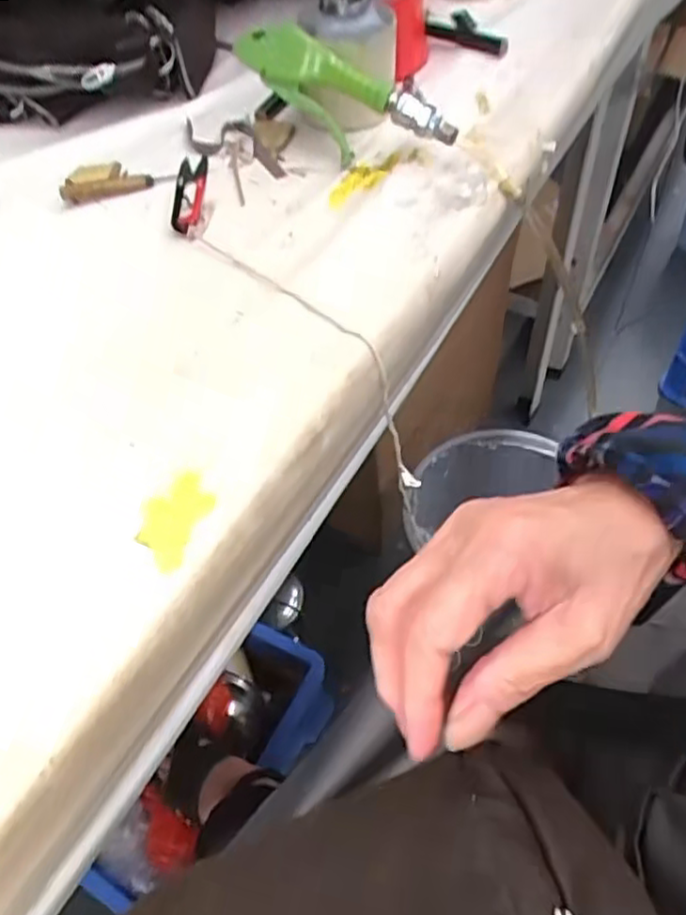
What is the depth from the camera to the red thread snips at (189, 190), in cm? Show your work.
Edges: (189, 158), (178, 233)
Physical span across the line of sight ≈ 5.6 cm
Span in the image = √((189 − 178)² + (233 − 158)²) = 76 px
Focal length ≈ 700 px
Distance = focal length × physical span ÷ span in the image = 700 × 5.6 ÷ 76 = 51.6 cm
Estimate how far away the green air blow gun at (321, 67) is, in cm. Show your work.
Edges: (231, 48), (456, 138)
Physical span across the line of sight ≈ 17.6 cm
Span in the image = √((456 − 231)² + (138 − 48)²) = 242 px
Distance = focal length × physical span ÷ span in the image = 700 × 17.6 ÷ 242 = 50.9 cm
